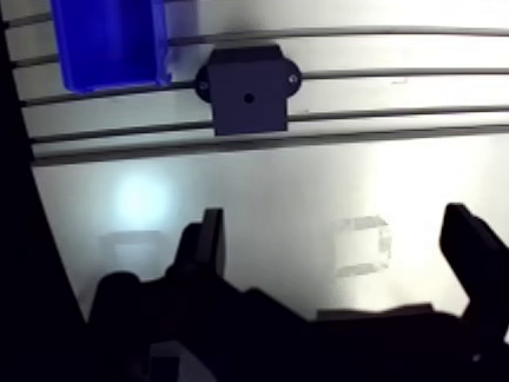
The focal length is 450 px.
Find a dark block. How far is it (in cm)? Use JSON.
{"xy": [248, 90], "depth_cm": 43.4}
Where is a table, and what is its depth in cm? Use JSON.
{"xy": [408, 175], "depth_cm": 54.9}
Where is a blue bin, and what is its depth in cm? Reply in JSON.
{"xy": [106, 12], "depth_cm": 45.9}
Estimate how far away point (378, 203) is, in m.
0.566
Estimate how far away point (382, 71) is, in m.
0.503
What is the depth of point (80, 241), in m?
0.576
